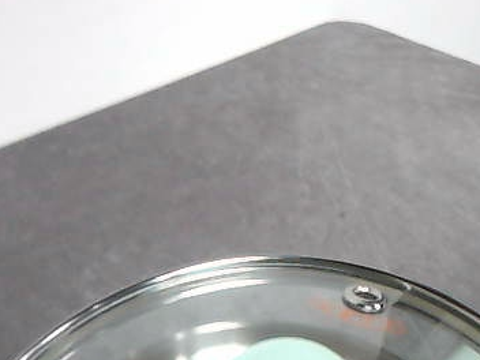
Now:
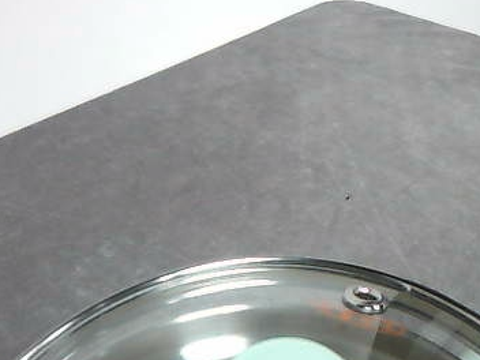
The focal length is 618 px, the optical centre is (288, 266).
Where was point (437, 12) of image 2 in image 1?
[435, 35]
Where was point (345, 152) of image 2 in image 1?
[341, 171]
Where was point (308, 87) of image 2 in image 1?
[309, 107]
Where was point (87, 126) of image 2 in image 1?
[98, 134]
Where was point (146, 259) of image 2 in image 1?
[151, 266]
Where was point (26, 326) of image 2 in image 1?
[38, 324]
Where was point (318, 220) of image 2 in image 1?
[313, 235]
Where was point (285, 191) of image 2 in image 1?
[283, 206]
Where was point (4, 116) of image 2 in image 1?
[19, 122]
